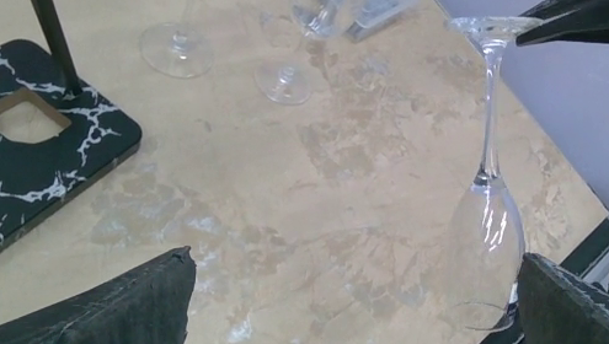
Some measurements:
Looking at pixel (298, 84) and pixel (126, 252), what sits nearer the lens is pixel (126, 252).
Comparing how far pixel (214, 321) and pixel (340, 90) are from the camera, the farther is pixel (340, 90).
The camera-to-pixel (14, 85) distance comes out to nineteen inches.
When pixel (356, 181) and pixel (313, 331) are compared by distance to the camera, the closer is pixel (313, 331).
